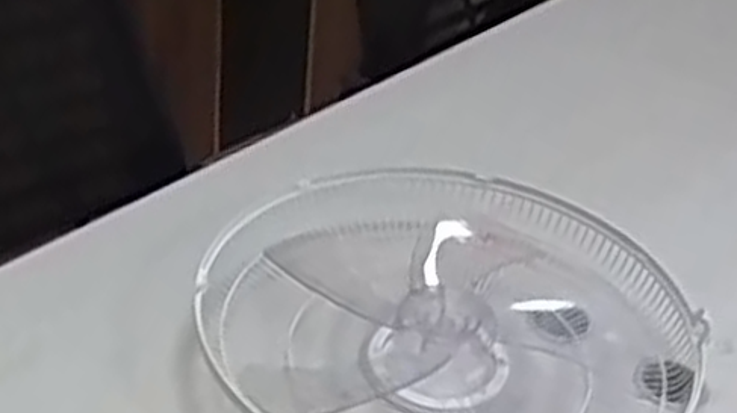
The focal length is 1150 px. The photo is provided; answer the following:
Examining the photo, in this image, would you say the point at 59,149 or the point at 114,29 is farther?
the point at 59,149

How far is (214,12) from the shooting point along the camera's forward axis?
7.379ft

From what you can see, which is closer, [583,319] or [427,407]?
[427,407]

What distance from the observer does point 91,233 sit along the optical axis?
1186 mm

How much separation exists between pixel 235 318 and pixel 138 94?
487 mm

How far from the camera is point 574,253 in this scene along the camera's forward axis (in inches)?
46.06

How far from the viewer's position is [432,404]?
100.2 cm

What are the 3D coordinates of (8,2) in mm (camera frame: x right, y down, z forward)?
(-421, -239, 1342)

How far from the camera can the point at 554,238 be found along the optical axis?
1.174 m

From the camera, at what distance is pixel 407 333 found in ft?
3.339

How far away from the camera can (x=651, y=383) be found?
1.039 m

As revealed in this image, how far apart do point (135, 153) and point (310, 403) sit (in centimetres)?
58.7

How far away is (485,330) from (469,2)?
2.811 ft

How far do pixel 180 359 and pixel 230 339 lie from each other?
0.055 meters

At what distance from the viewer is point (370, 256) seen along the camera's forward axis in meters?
1.132

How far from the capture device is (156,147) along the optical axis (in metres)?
1.434

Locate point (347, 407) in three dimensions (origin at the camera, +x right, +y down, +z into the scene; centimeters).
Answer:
(-1.8, 16.9, 95.6)

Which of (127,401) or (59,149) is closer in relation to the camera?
(127,401)

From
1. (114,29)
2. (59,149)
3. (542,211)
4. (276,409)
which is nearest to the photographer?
(276,409)

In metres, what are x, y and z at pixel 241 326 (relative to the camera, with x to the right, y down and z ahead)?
(-0.111, 0.104, 0.998)

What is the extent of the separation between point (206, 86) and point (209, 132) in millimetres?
103

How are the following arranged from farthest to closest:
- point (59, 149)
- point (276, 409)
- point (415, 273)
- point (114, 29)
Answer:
point (59, 149) > point (114, 29) > point (415, 273) > point (276, 409)

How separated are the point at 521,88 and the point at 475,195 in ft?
1.718
